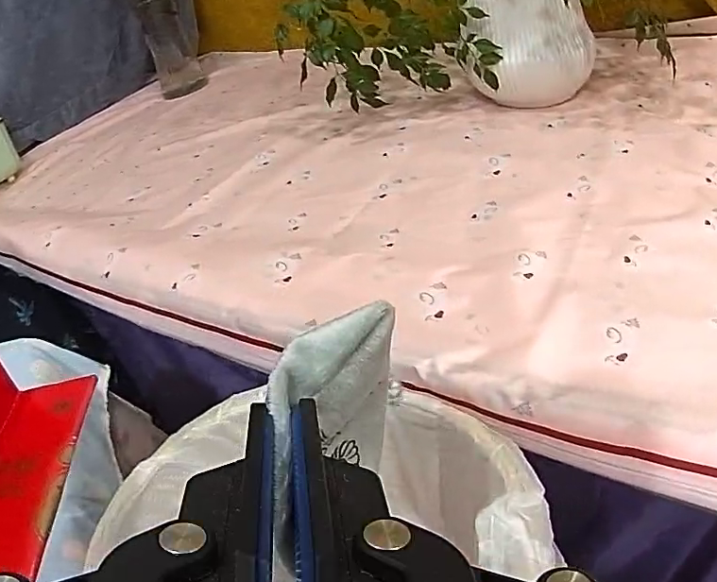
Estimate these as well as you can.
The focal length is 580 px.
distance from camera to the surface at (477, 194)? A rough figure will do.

Somewhere near 19 in.

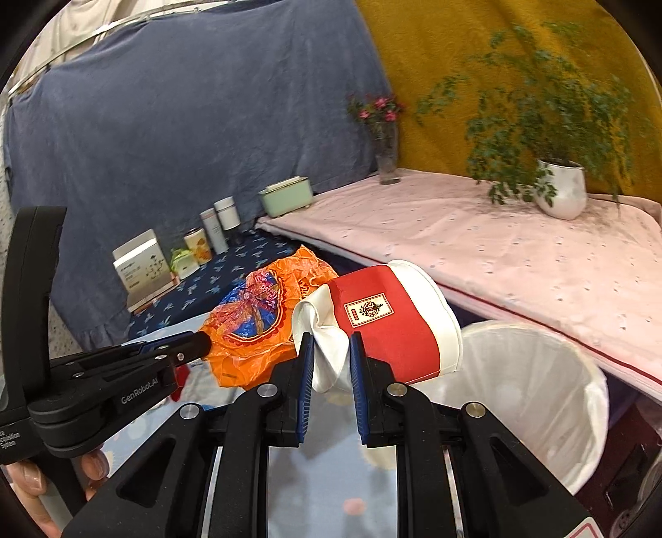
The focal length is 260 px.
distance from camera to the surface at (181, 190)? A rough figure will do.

Somewhere near 33 in.

